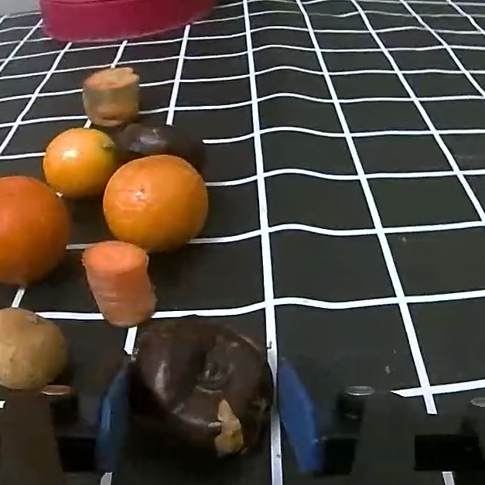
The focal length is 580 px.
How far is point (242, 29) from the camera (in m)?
0.412
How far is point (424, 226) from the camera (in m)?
0.218
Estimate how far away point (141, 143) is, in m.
0.232
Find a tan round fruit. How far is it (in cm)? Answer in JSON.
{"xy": [24, 353], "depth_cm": 16.1}
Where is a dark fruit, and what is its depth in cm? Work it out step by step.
Pixel: (136, 141)
Edges: (117, 135), (205, 152)
Size in the image = √((205 − 117)² + (152 − 135)²) = 90 px
Actual size ≈ 3.8 cm
Depth = focal length × actual size / size in the image = 580 × 3.8 / 90 = 24.5 cm
